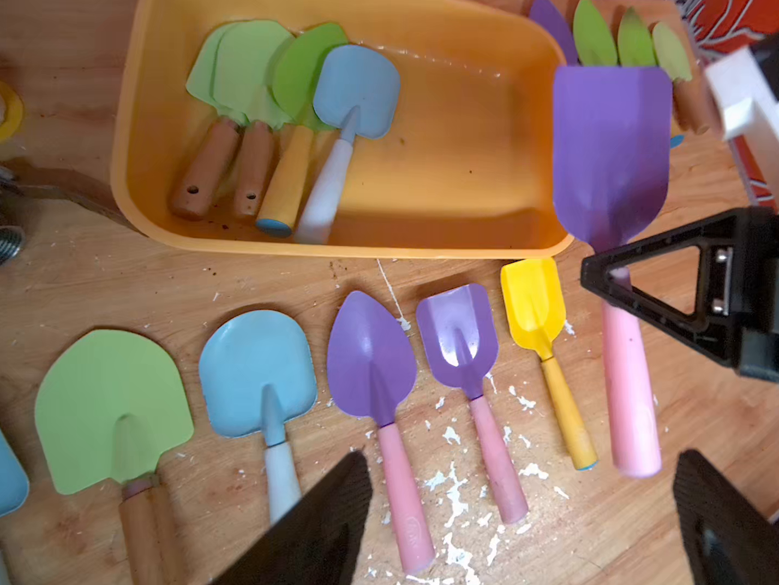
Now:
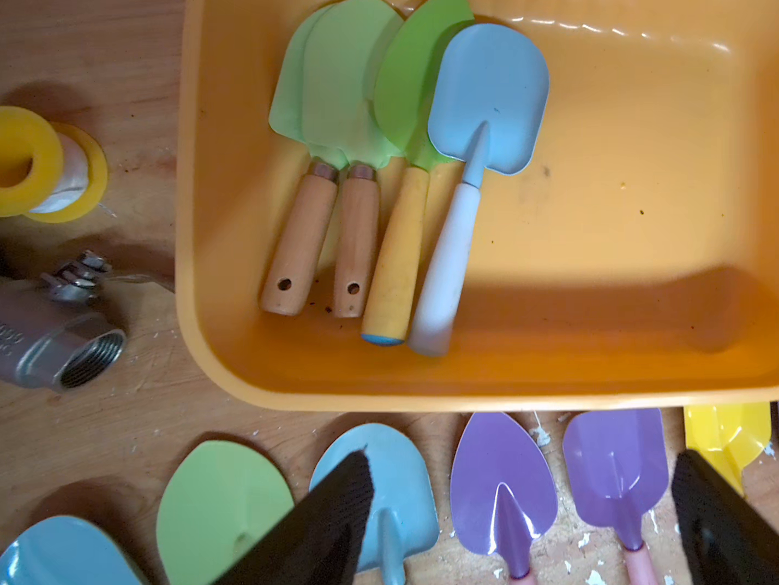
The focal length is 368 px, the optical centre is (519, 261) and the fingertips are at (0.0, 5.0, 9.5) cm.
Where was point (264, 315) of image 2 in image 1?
[173, 213]
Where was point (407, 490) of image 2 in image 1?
[290, 366]
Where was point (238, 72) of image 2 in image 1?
[167, 47]
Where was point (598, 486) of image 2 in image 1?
[448, 354]
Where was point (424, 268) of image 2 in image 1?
[309, 186]
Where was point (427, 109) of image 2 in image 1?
[313, 93]
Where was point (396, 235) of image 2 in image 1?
[288, 161]
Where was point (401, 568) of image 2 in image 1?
[281, 429]
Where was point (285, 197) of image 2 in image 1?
[194, 140]
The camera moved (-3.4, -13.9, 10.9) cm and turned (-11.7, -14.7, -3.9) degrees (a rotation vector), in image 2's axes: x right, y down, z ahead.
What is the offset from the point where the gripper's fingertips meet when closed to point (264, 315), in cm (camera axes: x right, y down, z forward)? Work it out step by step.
Same point in image 1: (173, 213)
Lens distortion: small
Without the rotation = (173, 213) rotated by (11.7, 14.7, 3.9) degrees = (313, 131)
Shift in y = 131 - 315 = -184 px
Pixels from centre = 131 - 261 = -130 px
Depth = (focal length * move down - pixels from centre * move ahead) / shift = (368 * (-13.9) - (-130) * 10.9) / (-184) = (-5115.2 - (-1417)) / (-184) = -3698.2 / (-184) = 20.1 cm
Right of the camera ~ -14.0 cm
Down from the camera ~ 2.8 cm
Offset = (right, down, depth) - fingertips = (-14.0, 2.8, 20.1) - (0.0, 5.0, 9.5) = (-14.0, -2.2, 10.6) cm
Between the fingers? no
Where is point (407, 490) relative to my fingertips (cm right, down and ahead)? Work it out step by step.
Same point in image 1: (290, 366)
Lens distortion: small
Without the rotation = (290, 366) rotated by (11.7, 14.7, 3.9) degrees = (407, 270)
Shift in y = 270 - 490 = -220 px
Pixels from centre = 270 - 261 = 9 px
Depth = (focal length * move down - pixels from centre * move ahead) / shift = (368 * (-13.9) - 9 * 10.9) / (-220) = (-5115.2 - 98.1) / (-220) = -5213.3 / (-220) = 23.7 cm
Right of the camera ~ -7.2 cm
Down from the camera ~ 13.9 cm
Offset = (right, down, depth) - fingertips = (-7.2, 13.9, 23.7) - (0.0, 5.0, 9.5) = (-7.2, 8.9, 14.2) cm
Between the fingers? no
